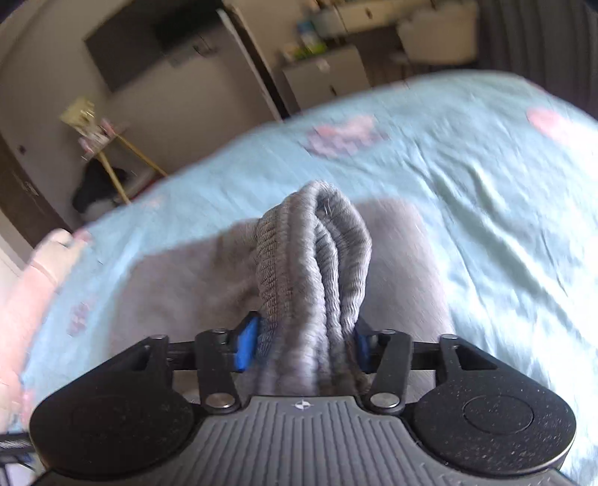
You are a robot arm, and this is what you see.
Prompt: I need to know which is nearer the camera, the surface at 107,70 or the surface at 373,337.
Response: The surface at 373,337

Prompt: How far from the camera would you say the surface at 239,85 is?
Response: 154 cm

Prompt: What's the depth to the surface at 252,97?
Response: 160 cm

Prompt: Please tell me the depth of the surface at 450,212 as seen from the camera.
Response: 26 cm

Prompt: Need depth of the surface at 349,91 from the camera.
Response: 125 cm

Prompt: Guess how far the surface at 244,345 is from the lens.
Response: 10 cm

